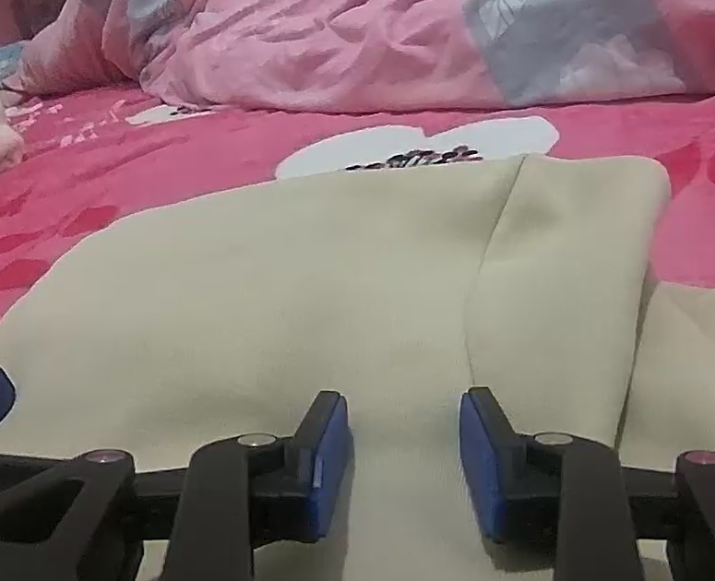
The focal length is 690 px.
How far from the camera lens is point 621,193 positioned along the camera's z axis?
18.4 cm

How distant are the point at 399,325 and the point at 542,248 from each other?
0.152 ft

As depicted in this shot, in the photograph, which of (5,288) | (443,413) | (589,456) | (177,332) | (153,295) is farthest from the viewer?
(5,288)

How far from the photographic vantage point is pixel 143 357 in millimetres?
161

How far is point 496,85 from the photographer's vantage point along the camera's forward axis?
19.52 inches

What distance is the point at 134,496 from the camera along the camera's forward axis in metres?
0.085

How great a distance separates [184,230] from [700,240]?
0.703 ft

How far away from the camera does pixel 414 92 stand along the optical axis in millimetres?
530

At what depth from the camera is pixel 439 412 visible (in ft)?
0.469

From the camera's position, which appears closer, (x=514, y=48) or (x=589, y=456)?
(x=589, y=456)

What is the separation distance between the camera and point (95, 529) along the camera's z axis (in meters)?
0.070

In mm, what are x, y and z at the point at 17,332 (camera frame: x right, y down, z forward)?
(-108, 14, 198)

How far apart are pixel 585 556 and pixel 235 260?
15.5 centimetres

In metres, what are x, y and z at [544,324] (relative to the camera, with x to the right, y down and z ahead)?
(0.043, 0.008, 0.153)

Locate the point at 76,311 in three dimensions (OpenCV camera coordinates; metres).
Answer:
(-0.086, 0.007, 0.198)

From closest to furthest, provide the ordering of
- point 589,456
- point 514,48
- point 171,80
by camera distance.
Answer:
point 589,456 → point 514,48 → point 171,80

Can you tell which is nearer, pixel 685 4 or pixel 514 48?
pixel 685 4

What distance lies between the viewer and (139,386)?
6.11 inches

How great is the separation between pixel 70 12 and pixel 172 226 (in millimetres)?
1038

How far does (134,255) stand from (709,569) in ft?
0.664

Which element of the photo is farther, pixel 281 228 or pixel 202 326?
pixel 281 228

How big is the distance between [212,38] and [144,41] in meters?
0.232

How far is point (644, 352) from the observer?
14.4cm
